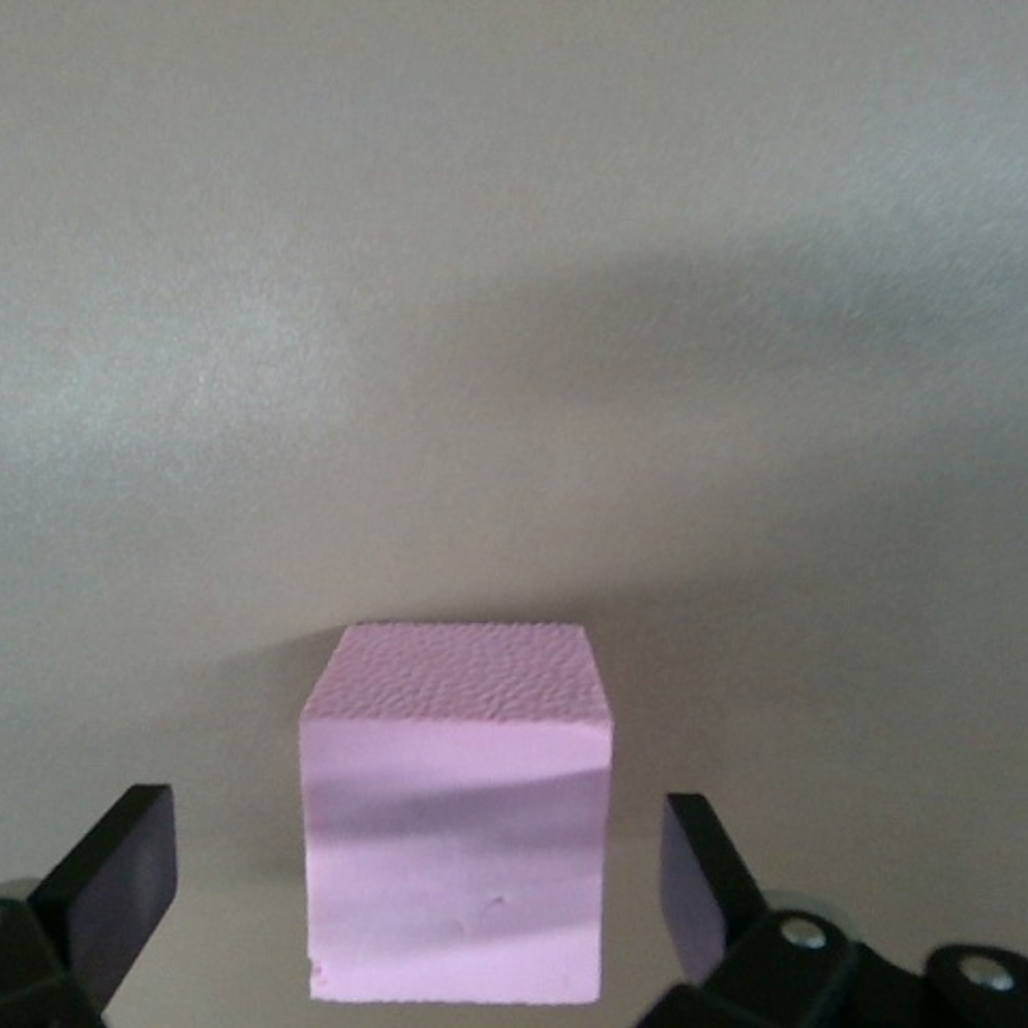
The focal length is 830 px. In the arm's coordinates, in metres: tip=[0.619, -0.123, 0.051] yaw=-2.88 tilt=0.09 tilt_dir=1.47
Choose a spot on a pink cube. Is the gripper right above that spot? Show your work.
Pink cube: pixel (457, 823)
Spot straight below the gripper: (419, 836)
Error right in the image ≈ 0.007 m
Error up in the image ≈ 0.004 m
Image right, in the arm's axes = (cos(yaw), sin(yaw)) = (cos(-2.88), sin(-2.88)) = (-0.966, -0.259)
Image up, in the arm's axes = (-sin(yaw), cos(yaw)) = (0.259, -0.966)
Move = error right × image right + error up × image up = 0.007 × (-0.966, -0.259) + 0.004 × (0.259, -0.966) = (-0.006, -0.006) m
New position = tip + move = (0.619, -0.123) + (-0.006, -0.006) = (0.613, -0.129) m
Length of the move = √((-0.006)² + (-0.006)²) = 0.008 m
Lined up (within 0.02 m)? 0.008 < 0.02, so yes
